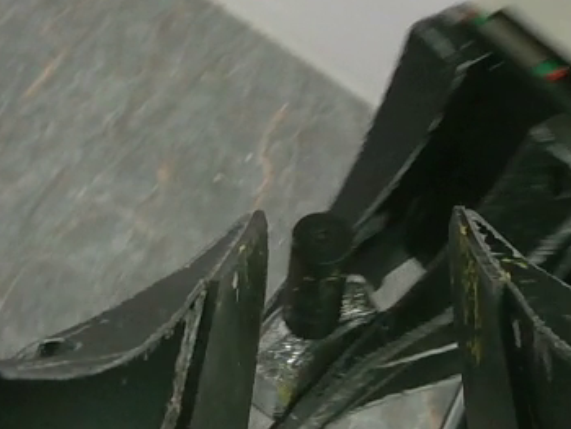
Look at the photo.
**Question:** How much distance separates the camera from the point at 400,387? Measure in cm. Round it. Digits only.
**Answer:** 19

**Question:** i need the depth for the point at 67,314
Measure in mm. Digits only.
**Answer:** 580

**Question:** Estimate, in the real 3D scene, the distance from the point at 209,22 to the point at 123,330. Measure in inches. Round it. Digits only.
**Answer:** 31

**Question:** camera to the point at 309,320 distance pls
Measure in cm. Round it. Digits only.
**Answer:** 16

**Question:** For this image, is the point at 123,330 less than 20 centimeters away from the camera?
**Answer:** Yes

